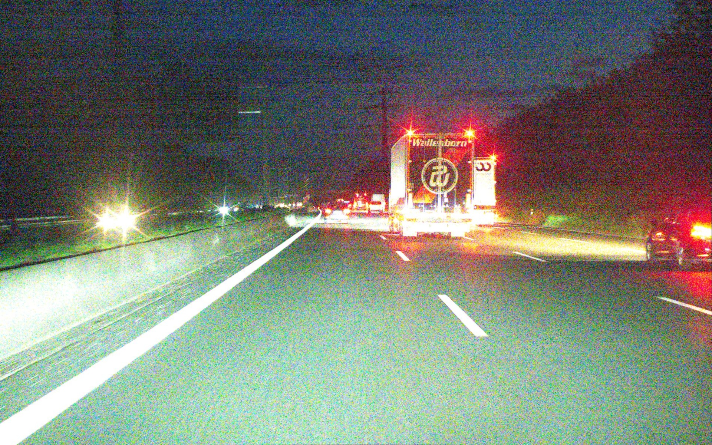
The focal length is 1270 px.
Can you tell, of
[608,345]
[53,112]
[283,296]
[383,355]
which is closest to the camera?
[383,355]

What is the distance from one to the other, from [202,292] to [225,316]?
171 inches

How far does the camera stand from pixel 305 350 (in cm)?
1320

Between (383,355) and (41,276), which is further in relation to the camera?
(41,276)

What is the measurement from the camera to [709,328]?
15.8 meters

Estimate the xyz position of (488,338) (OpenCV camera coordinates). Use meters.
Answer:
(1.54, 1.36, 14.44)

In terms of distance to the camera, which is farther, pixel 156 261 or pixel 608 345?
pixel 156 261

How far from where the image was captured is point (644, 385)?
10881 mm

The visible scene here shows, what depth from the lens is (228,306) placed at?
18565 mm

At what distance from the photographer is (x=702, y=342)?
46.8ft

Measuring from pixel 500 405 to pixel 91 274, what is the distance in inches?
310

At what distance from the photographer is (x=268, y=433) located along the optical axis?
851cm

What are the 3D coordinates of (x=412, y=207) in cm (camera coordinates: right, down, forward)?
(231, -42, 4944)

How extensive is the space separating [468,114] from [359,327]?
30744 mm

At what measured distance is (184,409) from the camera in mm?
9556

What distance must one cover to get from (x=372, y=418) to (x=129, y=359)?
400 cm

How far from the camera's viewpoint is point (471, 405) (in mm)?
9658

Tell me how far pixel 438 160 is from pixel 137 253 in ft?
88.5

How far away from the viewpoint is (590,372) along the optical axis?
11.7 m

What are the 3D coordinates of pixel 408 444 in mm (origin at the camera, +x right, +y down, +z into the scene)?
(350, 1448, 8192)

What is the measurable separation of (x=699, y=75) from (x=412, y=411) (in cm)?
7319

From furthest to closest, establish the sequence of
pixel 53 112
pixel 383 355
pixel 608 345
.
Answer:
1. pixel 53 112
2. pixel 608 345
3. pixel 383 355

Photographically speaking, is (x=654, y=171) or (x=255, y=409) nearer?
(x=255, y=409)
